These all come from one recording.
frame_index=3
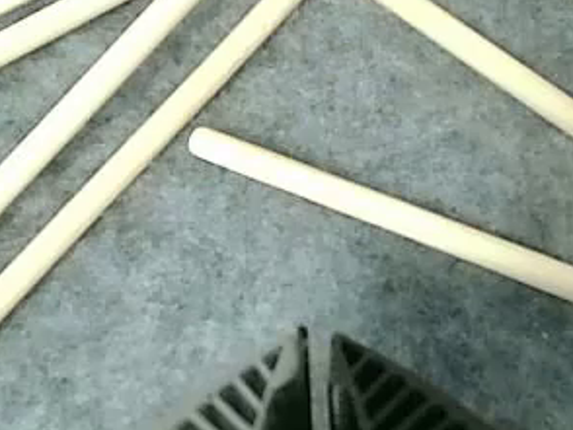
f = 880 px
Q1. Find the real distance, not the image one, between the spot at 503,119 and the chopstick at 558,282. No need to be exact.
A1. approximately 3 cm

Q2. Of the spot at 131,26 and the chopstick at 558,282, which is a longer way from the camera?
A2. the spot at 131,26

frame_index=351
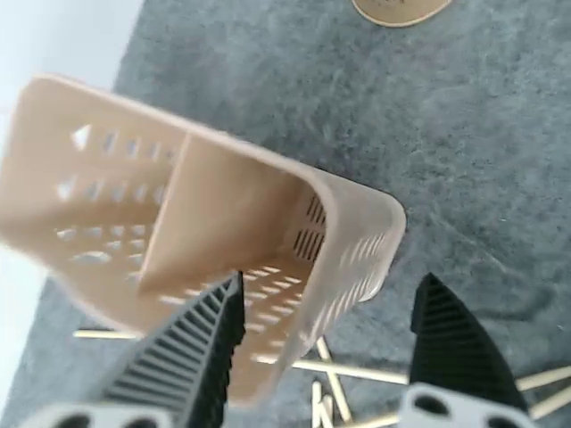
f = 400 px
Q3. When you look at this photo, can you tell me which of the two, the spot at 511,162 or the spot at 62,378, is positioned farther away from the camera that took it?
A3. the spot at 62,378

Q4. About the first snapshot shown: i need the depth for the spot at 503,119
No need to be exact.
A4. approximately 16 cm

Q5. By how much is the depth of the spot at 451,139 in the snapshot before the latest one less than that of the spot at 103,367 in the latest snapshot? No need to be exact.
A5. 22 cm

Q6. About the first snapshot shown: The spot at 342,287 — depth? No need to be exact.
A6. approximately 16 cm

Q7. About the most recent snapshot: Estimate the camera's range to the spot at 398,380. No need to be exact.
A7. approximately 26 cm

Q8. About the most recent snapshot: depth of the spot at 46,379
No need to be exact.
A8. approximately 41 cm

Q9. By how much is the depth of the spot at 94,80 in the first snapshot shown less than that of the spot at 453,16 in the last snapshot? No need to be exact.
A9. 7 cm

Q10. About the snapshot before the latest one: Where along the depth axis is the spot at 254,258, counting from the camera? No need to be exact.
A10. approximately 16 cm

